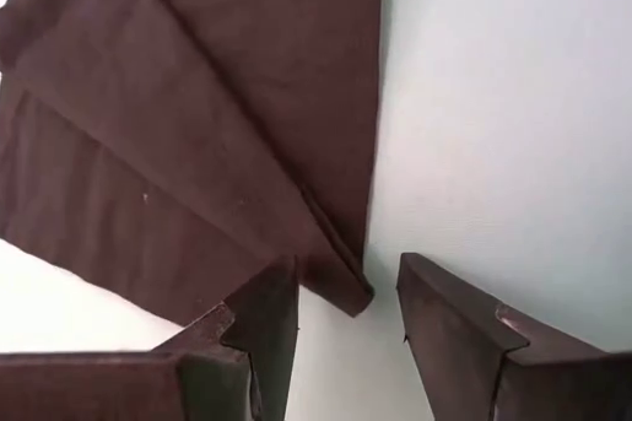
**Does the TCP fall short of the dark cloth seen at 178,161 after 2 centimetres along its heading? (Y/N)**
Y

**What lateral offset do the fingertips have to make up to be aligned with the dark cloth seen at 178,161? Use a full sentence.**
Centering the tool tip on the dark cloth seen at 178,161 calls for a sideways translation of 6.0 centimetres left.

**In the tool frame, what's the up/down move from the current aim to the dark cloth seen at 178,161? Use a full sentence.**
Viewed through the wrist-mounted camera, the dark cloth seen at 178,161 is displaced vertically from the gripper's boresight by 2.0 centimetres up.

